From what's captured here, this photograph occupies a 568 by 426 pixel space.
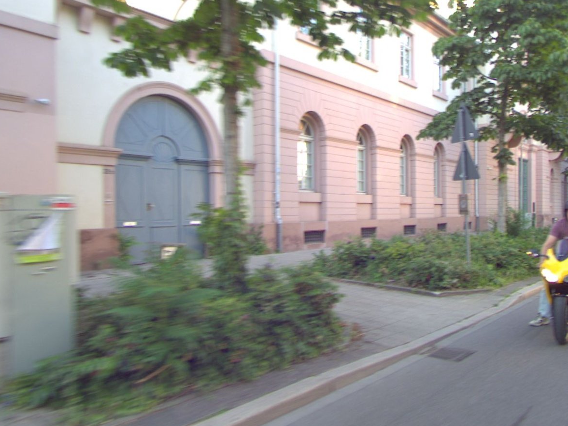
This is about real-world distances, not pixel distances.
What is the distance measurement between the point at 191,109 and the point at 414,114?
425 inches

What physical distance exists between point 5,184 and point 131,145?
3.01 meters

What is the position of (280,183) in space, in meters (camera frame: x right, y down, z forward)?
(-0.07, -0.83, 13.86)

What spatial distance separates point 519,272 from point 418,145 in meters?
10.9

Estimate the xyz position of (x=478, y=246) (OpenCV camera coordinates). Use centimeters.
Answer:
(434, 71, 1051)

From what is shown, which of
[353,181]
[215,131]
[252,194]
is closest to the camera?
[215,131]

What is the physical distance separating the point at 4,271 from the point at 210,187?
9.05m

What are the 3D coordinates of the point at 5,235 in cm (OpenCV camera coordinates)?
(-211, 17, 374)

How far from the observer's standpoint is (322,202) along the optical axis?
50.9 feet

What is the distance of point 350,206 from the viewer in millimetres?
16340

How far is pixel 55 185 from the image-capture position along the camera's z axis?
31.8ft

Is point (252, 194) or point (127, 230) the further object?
point (252, 194)

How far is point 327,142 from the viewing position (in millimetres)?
15426

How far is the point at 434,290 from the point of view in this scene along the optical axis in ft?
27.6

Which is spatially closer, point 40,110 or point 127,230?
point 40,110

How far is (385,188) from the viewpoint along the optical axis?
18.0 m

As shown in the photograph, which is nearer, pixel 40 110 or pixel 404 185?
pixel 40 110

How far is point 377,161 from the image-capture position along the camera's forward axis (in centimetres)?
1767

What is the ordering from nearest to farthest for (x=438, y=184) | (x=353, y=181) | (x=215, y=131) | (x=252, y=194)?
(x=215, y=131)
(x=252, y=194)
(x=353, y=181)
(x=438, y=184)

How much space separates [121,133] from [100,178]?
121 cm

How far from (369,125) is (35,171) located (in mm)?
11595

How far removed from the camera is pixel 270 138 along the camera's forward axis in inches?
535

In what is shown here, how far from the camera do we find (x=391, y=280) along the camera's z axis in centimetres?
931
